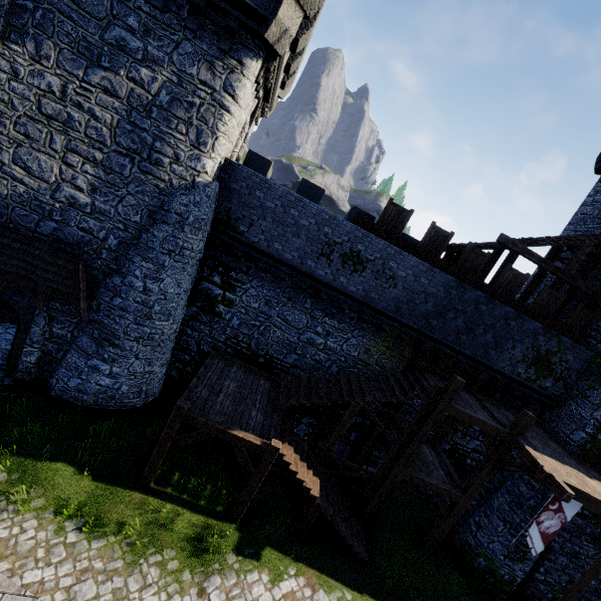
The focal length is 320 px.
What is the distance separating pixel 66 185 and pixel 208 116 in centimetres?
506

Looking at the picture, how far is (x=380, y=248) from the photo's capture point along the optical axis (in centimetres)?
1275

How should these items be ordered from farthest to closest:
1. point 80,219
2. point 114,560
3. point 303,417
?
point 303,417, point 80,219, point 114,560

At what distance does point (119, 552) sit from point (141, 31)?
14356 millimetres

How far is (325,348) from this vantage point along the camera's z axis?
1449cm

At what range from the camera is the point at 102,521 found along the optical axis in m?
8.86

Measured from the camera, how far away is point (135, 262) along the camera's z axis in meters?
11.0

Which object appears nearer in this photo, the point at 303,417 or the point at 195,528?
the point at 195,528

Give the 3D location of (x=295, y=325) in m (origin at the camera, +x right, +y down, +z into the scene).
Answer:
(-0.23, 1.11, 14.23)

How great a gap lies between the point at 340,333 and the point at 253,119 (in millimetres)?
11417

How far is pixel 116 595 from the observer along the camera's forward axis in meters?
7.65

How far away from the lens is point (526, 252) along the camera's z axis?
13.9m

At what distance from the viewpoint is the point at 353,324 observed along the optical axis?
46.2 ft

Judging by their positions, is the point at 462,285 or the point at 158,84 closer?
the point at 158,84

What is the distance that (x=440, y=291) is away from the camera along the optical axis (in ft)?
43.2

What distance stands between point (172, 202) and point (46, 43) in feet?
17.1

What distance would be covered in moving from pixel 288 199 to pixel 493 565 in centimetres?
1642

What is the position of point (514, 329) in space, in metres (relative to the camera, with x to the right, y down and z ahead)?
(9.22, 1.24, 13.56)

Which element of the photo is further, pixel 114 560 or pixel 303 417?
pixel 303 417

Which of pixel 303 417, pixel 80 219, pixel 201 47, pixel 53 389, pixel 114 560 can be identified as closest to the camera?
pixel 114 560

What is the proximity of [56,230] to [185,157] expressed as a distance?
194 inches

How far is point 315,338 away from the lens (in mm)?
14378

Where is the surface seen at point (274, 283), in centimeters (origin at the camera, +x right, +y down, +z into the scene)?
(-111, -76, 1356)
